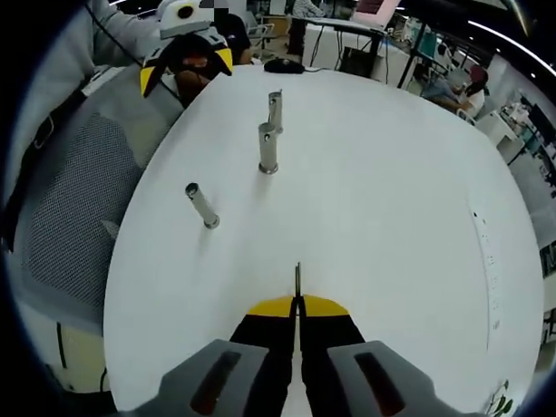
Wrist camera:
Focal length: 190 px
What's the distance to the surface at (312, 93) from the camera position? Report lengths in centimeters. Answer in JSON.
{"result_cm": 36.1}

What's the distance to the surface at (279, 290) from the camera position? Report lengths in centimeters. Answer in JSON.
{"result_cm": 17.0}

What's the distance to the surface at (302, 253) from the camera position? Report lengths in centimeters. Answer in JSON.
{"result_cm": 18.9}

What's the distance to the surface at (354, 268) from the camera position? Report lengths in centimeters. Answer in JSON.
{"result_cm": 18.0}

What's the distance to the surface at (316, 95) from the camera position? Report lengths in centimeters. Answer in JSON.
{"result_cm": 35.7}

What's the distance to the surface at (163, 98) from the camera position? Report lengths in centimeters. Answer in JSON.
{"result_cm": 28.8}

